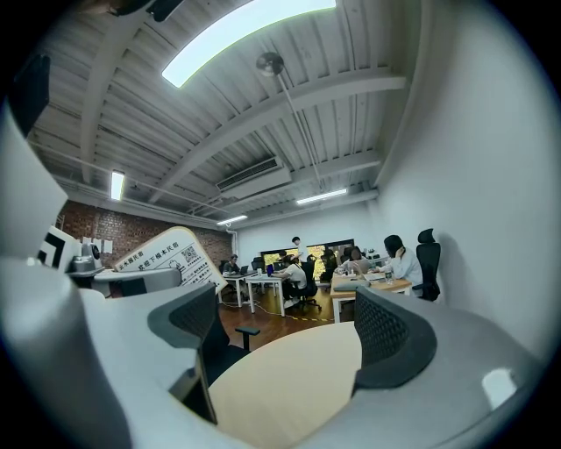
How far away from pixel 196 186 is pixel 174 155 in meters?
1.082

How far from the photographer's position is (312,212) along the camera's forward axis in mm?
4346

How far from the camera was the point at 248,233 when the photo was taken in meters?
5.262

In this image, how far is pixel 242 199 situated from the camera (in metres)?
3.251

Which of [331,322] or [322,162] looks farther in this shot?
[322,162]

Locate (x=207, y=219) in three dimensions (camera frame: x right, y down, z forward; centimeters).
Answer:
(-256.0, -12.5, 415.4)

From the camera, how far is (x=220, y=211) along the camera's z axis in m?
4.438

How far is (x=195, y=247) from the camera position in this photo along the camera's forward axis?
0.170 m

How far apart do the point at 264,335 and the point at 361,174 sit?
400.9cm

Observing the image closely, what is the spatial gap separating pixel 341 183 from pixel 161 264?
4020 mm

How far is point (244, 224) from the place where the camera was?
4.740 metres

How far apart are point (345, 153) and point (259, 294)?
14.084ft

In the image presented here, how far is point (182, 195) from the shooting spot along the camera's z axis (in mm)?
3001

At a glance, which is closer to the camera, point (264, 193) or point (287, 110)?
point (287, 110)

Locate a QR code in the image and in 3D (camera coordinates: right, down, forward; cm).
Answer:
(189,254), at (-12.9, 4.4, 16.0)

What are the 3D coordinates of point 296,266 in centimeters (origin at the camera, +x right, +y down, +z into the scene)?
(26.5, 81.6, 245.3)

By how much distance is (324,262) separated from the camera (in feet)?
13.191

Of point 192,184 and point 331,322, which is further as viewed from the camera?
point 192,184
